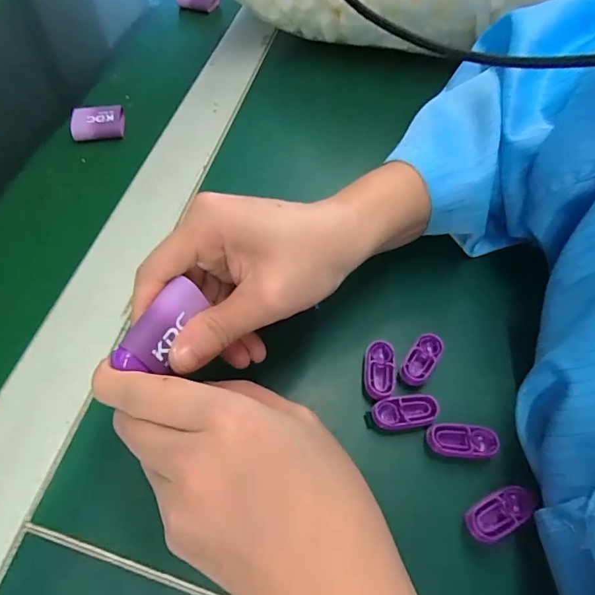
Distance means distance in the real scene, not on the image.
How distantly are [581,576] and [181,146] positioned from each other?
352 millimetres

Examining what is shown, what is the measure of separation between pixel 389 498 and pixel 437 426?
4.4 cm

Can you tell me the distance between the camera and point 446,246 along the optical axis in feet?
1.045

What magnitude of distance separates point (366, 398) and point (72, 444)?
6.34 inches

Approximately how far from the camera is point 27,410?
0.753 feet

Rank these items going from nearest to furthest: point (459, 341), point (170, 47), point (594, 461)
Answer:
point (594, 461) → point (459, 341) → point (170, 47)

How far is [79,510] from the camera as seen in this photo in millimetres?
210

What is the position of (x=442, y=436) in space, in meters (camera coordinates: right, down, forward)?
(0.071, 0.071, 0.244)

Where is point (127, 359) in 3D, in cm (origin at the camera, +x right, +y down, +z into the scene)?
(-7.3, 2.6, 17.9)

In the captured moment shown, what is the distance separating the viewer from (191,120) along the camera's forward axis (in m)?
0.371

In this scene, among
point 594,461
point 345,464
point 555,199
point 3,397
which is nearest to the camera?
point 345,464

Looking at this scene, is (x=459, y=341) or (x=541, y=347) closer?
(x=541, y=347)

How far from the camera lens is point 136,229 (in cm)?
31.0

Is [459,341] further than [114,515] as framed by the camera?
Yes

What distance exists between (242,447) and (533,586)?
16.2 cm

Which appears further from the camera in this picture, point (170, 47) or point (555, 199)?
point (170, 47)

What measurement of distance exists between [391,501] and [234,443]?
116mm

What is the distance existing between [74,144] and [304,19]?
0.238 meters

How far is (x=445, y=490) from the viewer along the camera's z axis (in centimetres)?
24.0

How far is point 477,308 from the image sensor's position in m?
0.307

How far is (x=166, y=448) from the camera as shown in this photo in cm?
16.1

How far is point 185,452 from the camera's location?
0.155 meters

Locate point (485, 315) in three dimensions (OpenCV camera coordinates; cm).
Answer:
(11.6, 1.0, 30.4)
